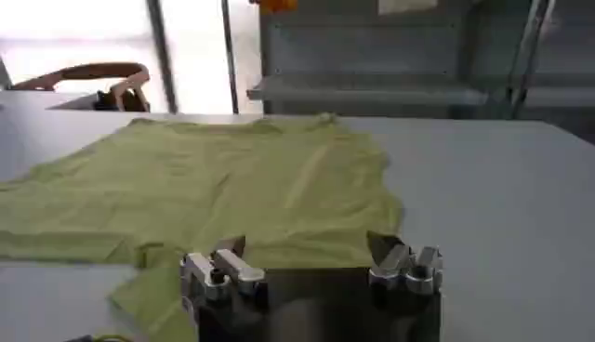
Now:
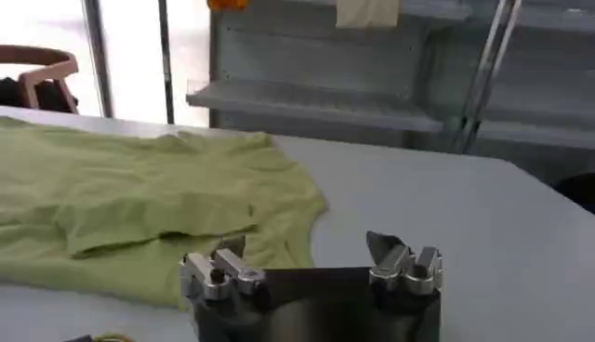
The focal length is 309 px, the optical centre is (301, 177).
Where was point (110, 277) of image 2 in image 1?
[259, 205]
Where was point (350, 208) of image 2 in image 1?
[407, 163]
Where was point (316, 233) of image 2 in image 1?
[385, 179]
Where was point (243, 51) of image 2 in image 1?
[291, 46]
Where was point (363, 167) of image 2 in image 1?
[414, 135]
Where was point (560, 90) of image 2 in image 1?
out of view
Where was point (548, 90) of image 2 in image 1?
out of view
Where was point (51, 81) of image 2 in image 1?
[131, 90]
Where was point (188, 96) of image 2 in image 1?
[248, 91]
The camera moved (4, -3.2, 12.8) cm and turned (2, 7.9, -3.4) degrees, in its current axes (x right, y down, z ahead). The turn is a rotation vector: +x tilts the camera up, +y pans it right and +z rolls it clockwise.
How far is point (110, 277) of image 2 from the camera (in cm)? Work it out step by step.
In image 1: (259, 205)
Lens distortion: small
Corrected for the turn = (259, 205) rotated by (-2, -7.9, 3.4) degrees = (212, 213)
Disparity in x = 212 - 110 = 102 px
Pixels from centre = 212 - 301 = -89 px
Depth = (focal length × move right - pixels from centre × move ahead) / disparity = (309 × 4 - (-89) × 12.8) / 102 = (1236 - (-1139.2)) / 102 = 2375.2 / 102 = 23.3 cm
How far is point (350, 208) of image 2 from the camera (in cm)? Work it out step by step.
In image 1: (407, 163)
Lens distortion: small
Corrected for the turn = (407, 163) rotated by (-2, -7.9, 3.4) degrees = (362, 179)
Disparity in y = 179 - 208 = -29 px
Pixels from centre = 179 - 177 = 2 px
Depth = (focal length × move down - pixels from centre × move ahead) / disparity = (309 × (-3.2) - 2 × 12.8) / (-29) = (-988.8 - 25.6) / (-29) = -1014.4 / (-29) = 35.0 cm
